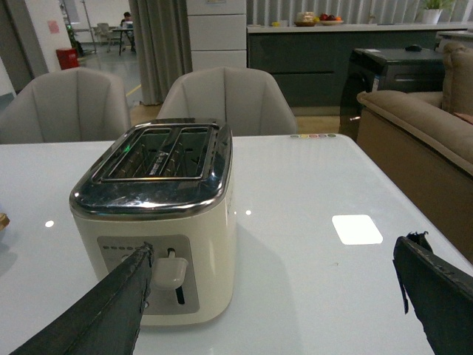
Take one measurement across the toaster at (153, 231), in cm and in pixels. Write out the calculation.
True span ≈ 26.8 cm
Edges: (147, 123), (159, 325)
Apparent span = √((159 - 147)² + (325 - 123)²) = 202 px
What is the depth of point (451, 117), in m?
1.124
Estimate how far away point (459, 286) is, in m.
0.073
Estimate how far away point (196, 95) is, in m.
1.011
